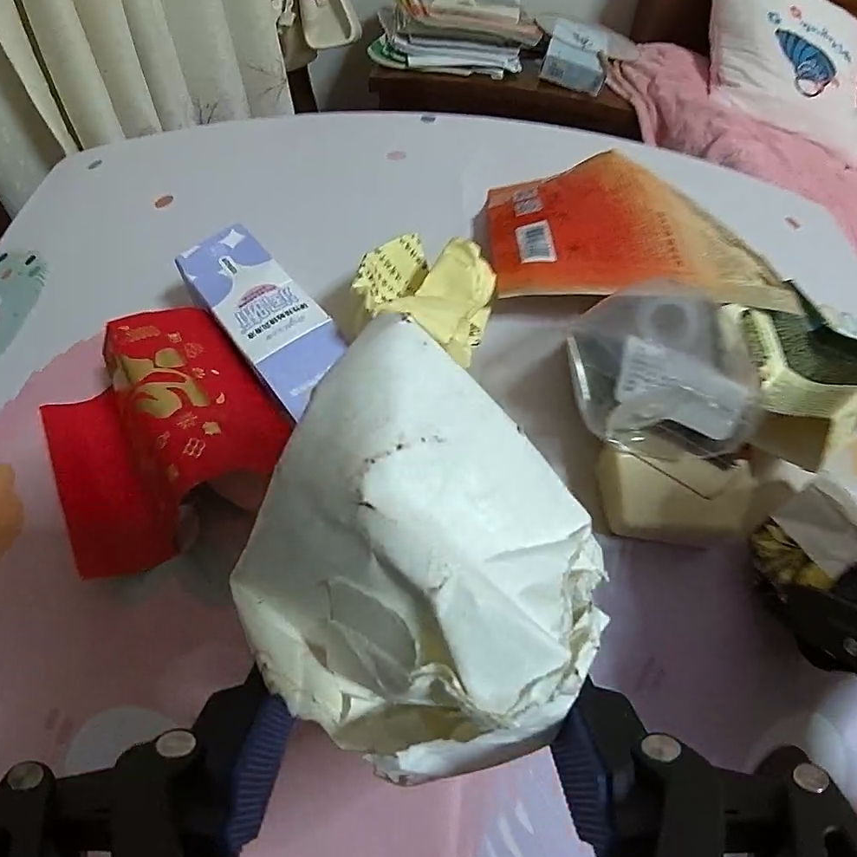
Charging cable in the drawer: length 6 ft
Q: Work out how far the white paper bag at <413, 530> is from the camera's viewpoint. Answer in a sentence.
A: It's 8.2 centimetres away.
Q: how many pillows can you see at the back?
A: There is one pillow in view.
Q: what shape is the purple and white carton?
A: It's a long, narrow rectangular box.
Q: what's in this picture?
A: A gripper holds a crumpled white paper item over a table scattered with packaging, including a red envelope, a purple and white box and a clear plastic container.
Q: Does a 4.6 centimetres opening suffice to grasp the white paper bag at <413, 530> across its width? Reply YES or NO.
A: NO
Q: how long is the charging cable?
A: 6 ft
